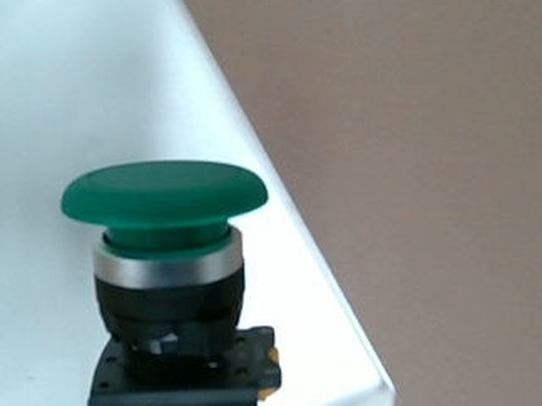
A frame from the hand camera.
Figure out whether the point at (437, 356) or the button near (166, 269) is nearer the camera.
It's the button near (166, 269).
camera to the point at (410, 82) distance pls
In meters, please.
Maybe 0.366m.
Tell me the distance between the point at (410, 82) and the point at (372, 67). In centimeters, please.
My estimate is 2.3cm.
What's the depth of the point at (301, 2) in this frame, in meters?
The camera is 0.361m from the point at (301, 2).
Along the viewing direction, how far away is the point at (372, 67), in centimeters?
36.4cm or so.
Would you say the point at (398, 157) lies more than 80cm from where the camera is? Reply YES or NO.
NO
